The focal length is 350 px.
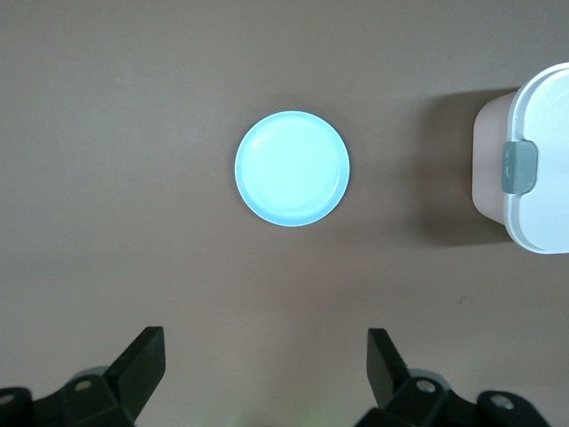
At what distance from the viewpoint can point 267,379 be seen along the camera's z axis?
2.163ft

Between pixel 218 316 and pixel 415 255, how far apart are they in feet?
1.222

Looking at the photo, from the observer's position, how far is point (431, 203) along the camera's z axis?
58.9 cm

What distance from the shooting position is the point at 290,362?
0.652 meters

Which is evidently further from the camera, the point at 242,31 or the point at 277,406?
the point at 277,406

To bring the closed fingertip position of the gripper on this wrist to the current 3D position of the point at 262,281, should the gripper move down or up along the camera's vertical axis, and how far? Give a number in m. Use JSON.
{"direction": "down", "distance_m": 0.053}

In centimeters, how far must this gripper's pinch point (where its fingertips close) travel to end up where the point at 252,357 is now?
52.8

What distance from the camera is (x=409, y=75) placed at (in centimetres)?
54.6

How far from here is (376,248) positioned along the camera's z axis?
0.606m

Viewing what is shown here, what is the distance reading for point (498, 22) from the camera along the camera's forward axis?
1.740 feet

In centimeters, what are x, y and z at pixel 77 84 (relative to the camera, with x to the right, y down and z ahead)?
(-33.5, -21.3, 54.6)

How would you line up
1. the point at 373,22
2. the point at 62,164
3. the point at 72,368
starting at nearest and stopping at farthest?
the point at 373,22
the point at 62,164
the point at 72,368

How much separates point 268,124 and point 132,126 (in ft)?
0.732

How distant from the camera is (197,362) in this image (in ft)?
2.137

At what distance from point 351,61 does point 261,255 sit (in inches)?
13.85

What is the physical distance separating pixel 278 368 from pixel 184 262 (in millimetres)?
270

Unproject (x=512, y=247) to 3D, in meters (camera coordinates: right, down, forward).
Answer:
(0.400, 0.054, 0.607)

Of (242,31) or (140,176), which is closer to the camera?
(242,31)

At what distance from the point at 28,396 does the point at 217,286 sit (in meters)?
0.523

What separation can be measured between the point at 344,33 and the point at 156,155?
0.358 m

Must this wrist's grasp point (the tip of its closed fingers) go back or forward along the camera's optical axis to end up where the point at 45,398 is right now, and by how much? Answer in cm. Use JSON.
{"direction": "back", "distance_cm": 5.7}

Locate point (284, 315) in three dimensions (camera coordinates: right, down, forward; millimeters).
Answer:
(-6, 180, 631)

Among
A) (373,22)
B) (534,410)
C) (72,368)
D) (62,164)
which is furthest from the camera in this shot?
(72,368)

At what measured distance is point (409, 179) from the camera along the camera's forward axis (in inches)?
22.87

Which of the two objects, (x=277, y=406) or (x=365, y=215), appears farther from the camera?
(x=277, y=406)

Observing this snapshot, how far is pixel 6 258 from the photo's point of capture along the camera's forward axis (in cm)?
60.6

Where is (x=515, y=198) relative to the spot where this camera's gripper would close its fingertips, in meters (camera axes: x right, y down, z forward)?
(0.300, -0.086, 0.270)
